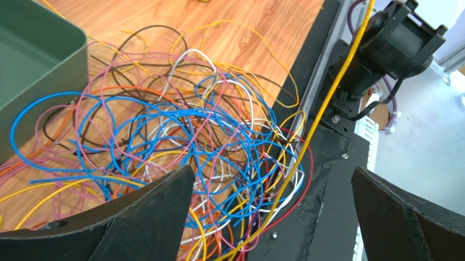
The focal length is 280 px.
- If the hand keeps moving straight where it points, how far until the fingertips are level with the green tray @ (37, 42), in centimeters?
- Along the gripper's pointing direction, the green tray @ (37, 42) lies ahead of the fingertips by 14.3 centimeters.
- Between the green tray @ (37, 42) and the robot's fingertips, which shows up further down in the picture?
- The robot's fingertips are further down in the picture.
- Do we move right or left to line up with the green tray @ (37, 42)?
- Measured against the claw, the green tray @ (37, 42) lies left.
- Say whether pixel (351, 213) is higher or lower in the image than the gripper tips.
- Pixel (351, 213) is lower in the image.
